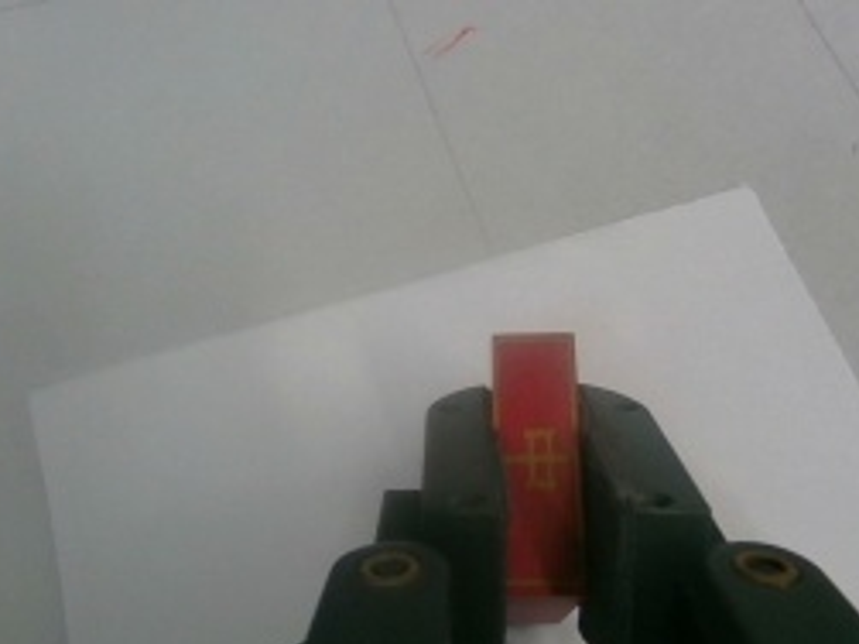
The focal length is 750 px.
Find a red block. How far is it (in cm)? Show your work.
Position in the image: (539, 433)
Edge pixels: (533, 337), (544, 621)
Size in the image = sqrt((544 - 533)^2 + (621 - 337)^2) = 284 px
Physical size ≈ 3.8 cm
Distance from the camera = focal length * physical size / size in the image = 750 * 3.8 / 284 = 10.0 cm
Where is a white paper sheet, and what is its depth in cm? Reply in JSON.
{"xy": [227, 450], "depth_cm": 13.3}
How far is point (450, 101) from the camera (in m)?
0.16
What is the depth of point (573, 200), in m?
0.15
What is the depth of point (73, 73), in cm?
16.2
